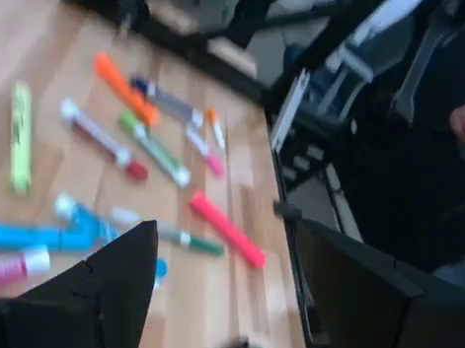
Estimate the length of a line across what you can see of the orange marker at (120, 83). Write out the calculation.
Actual size ≈ 12.3 cm
Endpoints: (95, 56), (155, 120)
Apparent size = √((155 - 95)² + (120 - 56)²) = 88 px
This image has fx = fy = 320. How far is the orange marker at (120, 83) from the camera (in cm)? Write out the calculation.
Depth = focal length · actual size / apparent size = 320 · 12.3 / 88 = 44.7 cm
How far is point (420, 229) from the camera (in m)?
1.925
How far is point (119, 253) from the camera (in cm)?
7.7
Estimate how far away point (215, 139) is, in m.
0.504
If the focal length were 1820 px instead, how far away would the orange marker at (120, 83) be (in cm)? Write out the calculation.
Depth = focal length · actual size / apparent size = 1820 · 12.3 / 88 = 254.4 cm
